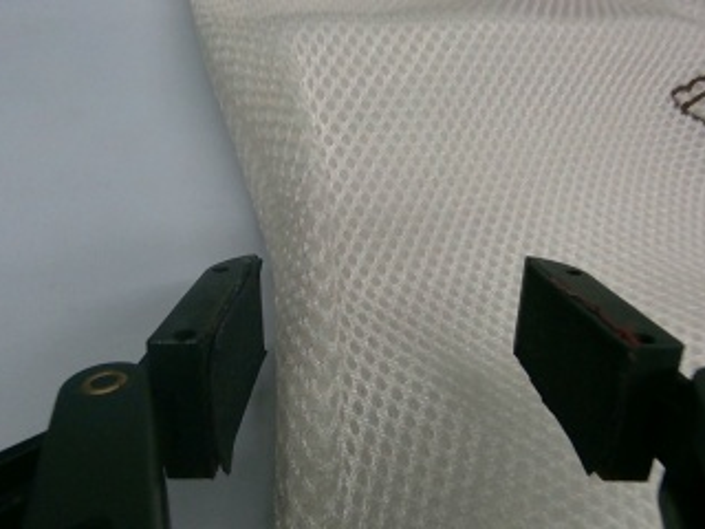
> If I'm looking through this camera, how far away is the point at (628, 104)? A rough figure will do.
About 0.18 meters
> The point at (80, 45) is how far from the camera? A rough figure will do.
About 0.15 meters
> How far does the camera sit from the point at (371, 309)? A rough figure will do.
About 0.12 meters
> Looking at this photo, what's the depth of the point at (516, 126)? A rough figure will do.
About 0.17 meters
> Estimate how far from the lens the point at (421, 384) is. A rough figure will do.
About 0.12 meters
